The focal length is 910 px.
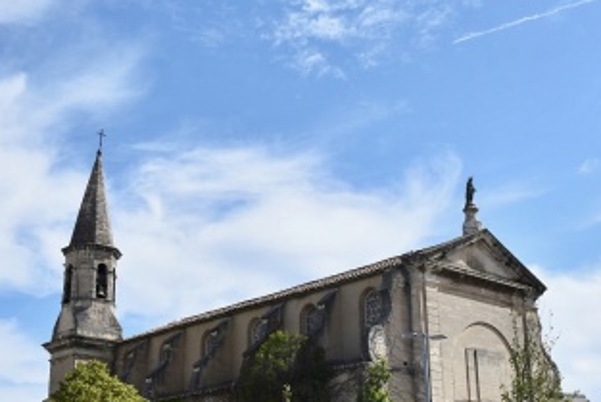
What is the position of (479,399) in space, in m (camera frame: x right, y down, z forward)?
(8.02, 8.92, 41.93)

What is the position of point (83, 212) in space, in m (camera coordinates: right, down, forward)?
(-12.79, 0.70, 52.96)

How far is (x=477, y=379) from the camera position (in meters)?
42.2

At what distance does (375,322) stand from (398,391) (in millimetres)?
3120

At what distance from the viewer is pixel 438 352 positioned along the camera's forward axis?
4095cm

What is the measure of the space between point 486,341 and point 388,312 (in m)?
6.70

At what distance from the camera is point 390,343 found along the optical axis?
39535 mm

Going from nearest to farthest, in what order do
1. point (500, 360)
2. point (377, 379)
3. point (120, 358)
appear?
point (377, 379), point (500, 360), point (120, 358)

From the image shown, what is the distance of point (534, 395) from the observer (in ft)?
123

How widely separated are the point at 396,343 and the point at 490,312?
7.21 meters

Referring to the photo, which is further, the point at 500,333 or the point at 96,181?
the point at 96,181

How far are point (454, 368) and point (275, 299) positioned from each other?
963 cm

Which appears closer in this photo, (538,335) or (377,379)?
(377,379)

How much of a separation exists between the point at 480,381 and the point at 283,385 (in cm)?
945

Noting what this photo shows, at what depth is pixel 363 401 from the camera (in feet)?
120

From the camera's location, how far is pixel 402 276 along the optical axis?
4128 centimetres

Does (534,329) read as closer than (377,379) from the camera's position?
No

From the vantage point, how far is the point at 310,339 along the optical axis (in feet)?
136

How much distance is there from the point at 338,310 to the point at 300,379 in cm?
475

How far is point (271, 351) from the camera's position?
4031 cm

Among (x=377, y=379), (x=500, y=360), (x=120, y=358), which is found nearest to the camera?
(x=377, y=379)

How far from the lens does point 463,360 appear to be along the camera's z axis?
4228 centimetres

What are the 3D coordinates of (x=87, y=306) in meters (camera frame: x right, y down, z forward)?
(-12.21, 6.07, 51.62)
